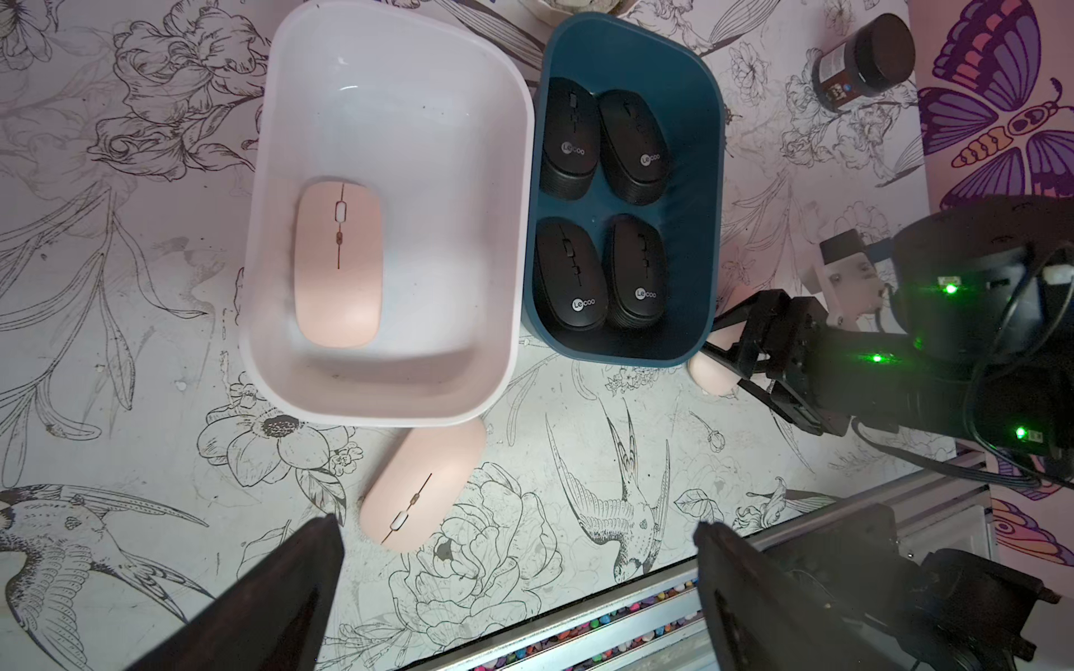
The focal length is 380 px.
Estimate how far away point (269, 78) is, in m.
0.218
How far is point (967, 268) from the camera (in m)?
0.180
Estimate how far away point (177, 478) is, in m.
0.251
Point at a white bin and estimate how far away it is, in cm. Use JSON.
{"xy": [407, 133], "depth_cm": 30.3}
